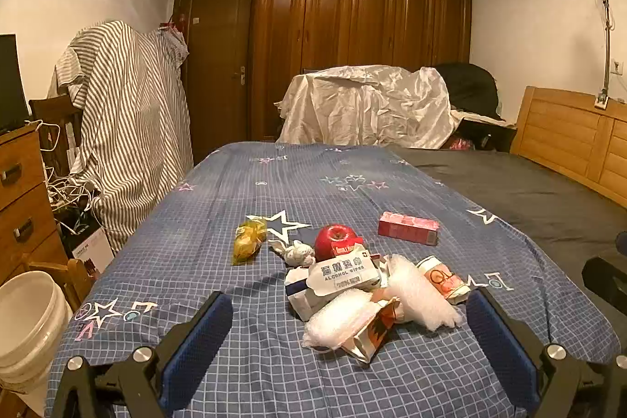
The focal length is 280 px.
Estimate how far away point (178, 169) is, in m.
1.566
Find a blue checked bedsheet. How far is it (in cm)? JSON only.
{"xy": [265, 400], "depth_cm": 24.2}
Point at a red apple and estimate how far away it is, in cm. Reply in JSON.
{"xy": [332, 240], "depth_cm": 47.6}
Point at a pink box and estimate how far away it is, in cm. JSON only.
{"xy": [408, 227], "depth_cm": 59.7}
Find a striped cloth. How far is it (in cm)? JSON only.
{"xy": [128, 128], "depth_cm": 105.6}
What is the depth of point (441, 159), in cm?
138.4
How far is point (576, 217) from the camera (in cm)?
79.9
